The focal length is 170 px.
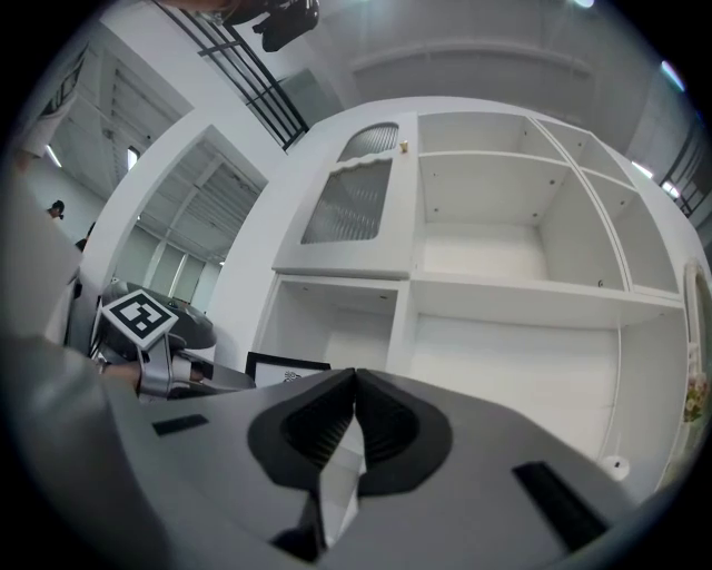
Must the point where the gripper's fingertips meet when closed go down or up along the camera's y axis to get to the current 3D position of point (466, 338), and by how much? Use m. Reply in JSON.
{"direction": "down", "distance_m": 0.084}

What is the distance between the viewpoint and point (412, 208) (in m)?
0.258

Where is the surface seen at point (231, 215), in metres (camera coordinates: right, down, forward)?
(-2.114, -1.163, 2.331)

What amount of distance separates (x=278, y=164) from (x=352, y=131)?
56.97 inches

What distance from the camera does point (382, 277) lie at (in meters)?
0.248

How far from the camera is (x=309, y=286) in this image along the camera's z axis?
336 millimetres

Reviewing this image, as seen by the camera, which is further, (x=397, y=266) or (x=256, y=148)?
(x=256, y=148)

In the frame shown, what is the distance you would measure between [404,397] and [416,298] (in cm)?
25.6

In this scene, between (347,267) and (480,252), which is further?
(480,252)

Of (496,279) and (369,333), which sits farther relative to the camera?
(369,333)

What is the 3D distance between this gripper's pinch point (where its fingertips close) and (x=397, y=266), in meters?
0.160

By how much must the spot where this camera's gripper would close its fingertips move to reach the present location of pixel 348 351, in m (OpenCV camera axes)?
(-0.018, 0.148, 0.376)

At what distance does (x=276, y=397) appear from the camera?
2.52 inches

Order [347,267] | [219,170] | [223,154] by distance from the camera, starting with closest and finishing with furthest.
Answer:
[347,267]
[223,154]
[219,170]

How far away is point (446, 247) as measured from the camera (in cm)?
47.0

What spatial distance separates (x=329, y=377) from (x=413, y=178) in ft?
1.136

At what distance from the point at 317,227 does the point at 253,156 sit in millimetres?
1636

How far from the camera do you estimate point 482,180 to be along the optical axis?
1.049 feet

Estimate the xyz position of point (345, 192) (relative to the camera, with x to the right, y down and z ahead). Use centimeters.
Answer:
(-2.7, -21.1, 35.6)

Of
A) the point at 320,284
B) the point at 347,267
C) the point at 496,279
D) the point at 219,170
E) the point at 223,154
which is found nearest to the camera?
the point at 496,279

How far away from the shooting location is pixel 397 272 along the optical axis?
23.0cm

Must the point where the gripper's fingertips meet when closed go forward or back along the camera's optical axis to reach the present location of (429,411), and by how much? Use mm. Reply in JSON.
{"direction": "back", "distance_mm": 50}

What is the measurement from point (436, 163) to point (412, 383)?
44.2 centimetres

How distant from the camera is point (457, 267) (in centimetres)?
43.7

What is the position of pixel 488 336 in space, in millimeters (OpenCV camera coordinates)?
(326, 130, 344)

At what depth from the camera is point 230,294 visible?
880 millimetres

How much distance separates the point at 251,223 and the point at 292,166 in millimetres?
666
